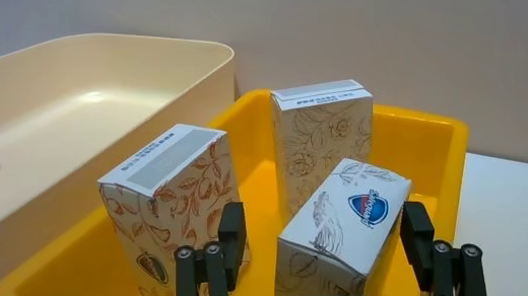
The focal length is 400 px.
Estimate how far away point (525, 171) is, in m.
0.355
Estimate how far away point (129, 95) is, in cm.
50.2
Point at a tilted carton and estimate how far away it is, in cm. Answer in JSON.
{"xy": [344, 222], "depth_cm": 15.1}
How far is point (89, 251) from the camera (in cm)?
20.2
